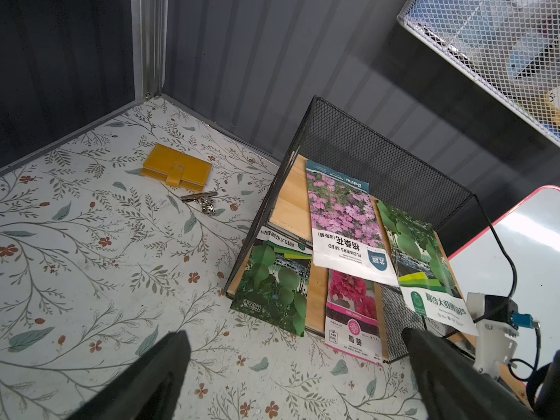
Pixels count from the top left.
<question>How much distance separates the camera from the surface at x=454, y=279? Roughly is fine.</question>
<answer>about 0.32 metres</answer>
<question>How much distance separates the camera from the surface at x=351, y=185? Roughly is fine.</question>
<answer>about 0.37 metres</answer>
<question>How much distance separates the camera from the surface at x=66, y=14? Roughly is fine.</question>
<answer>about 0.37 metres</answer>
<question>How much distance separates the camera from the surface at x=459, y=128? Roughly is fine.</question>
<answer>about 0.46 metres</answer>
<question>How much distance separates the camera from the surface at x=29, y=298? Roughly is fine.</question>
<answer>about 0.29 metres</answer>
